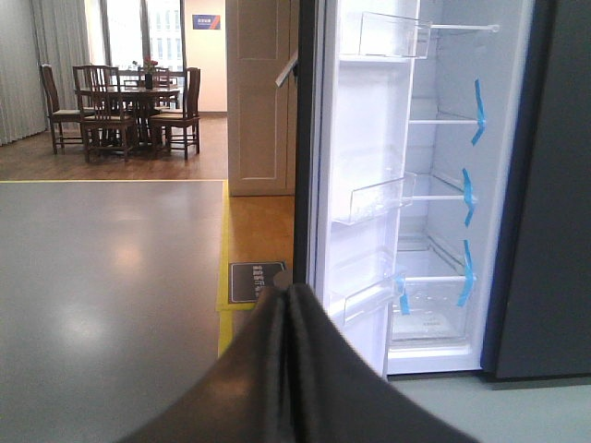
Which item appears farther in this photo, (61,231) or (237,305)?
(61,231)

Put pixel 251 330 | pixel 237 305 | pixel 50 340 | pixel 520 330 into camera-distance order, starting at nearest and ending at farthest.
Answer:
pixel 251 330
pixel 520 330
pixel 50 340
pixel 237 305

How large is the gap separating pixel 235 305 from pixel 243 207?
1579mm

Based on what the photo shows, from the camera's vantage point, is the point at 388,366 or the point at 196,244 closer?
the point at 388,366

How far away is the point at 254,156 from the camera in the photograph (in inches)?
155.02

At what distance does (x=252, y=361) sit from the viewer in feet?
0.265

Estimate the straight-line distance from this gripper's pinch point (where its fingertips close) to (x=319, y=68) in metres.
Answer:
0.935

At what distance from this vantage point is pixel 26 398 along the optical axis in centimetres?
147.9

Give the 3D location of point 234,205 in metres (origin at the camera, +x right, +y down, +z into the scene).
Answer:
(-0.407, 0.036, 3.605)

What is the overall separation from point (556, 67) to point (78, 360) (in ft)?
5.974

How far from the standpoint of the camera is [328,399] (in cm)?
6.8

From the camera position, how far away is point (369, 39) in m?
1.063

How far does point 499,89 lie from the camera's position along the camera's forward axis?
4.628 ft

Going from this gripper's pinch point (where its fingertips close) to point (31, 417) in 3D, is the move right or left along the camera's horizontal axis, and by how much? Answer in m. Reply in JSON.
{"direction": "left", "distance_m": 0.773}

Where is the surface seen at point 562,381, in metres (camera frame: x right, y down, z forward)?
(0.953, 0.623, 1.579)

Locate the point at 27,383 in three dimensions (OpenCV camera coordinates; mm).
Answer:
(-873, 619, 1551)

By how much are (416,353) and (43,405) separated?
1.227 meters

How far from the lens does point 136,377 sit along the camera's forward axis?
5.180ft

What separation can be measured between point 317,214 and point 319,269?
0.136 m

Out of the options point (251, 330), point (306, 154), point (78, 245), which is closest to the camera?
point (251, 330)

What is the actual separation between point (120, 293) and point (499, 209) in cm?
167.7

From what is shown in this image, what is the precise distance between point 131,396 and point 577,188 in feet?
5.009

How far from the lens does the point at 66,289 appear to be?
221.5 centimetres

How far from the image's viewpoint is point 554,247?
1.415 meters

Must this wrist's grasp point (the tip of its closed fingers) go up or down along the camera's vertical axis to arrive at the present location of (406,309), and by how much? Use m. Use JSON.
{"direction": "down", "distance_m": 0.336}

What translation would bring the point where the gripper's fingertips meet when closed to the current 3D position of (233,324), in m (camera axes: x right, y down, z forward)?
(-0.219, 0.487, 1.788)

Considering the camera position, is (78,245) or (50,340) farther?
(78,245)
